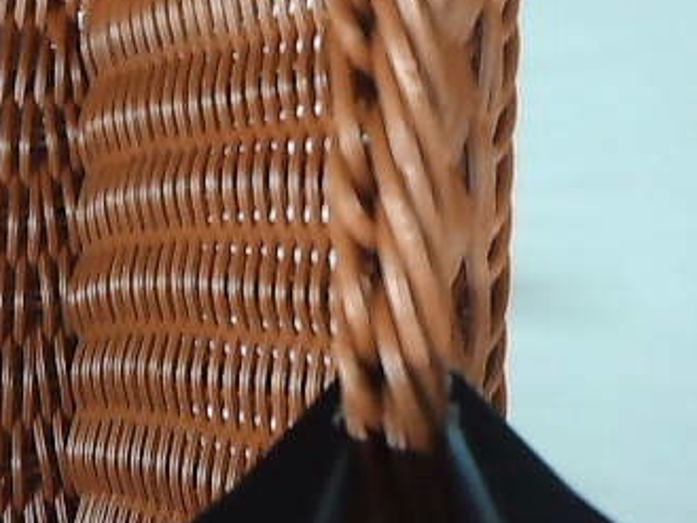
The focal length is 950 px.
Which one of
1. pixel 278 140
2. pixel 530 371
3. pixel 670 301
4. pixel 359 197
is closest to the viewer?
pixel 359 197

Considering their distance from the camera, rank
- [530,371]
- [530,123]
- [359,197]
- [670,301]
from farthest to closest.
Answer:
1. [530,123]
2. [530,371]
3. [670,301]
4. [359,197]

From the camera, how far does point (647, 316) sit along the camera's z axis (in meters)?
0.327

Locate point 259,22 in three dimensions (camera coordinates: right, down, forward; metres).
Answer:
(-0.021, -0.056, 0.223)

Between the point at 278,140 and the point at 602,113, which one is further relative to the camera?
the point at 602,113

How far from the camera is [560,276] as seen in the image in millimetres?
348

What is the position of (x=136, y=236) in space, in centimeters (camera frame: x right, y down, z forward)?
(-5.4, -0.7, 24.9)

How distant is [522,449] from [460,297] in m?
0.029

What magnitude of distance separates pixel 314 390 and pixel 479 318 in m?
0.077

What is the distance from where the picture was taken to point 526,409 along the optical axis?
1.128 ft

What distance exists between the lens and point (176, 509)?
23.2 cm

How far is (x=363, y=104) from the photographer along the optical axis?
4.51 inches

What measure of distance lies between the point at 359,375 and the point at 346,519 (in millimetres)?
16

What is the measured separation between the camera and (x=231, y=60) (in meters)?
0.228

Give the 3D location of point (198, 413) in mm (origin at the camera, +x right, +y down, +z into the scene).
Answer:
(-35, 36, 229)

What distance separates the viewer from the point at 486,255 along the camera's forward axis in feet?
0.451

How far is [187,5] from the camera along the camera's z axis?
0.239 m

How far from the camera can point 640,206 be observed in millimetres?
337

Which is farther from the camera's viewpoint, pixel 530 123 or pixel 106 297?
pixel 530 123

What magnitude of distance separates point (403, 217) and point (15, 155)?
0.180 m

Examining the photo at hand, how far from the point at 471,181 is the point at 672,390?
21.7cm

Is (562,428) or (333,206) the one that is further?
(562,428)
